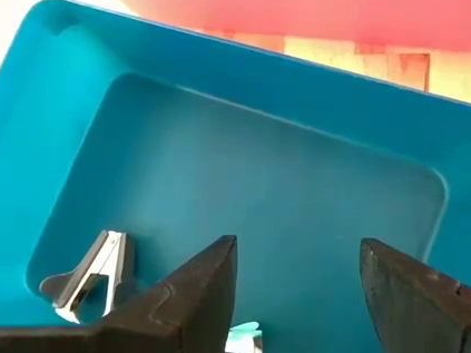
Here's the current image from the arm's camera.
Given the gripper's current pointing direction, how far ahead of the fingertips is the teal bin at (463, 208)? Answer in inches.
2.4 inches.
Is the teal bin at (463, 208) on the gripper's right or left side?
Right.
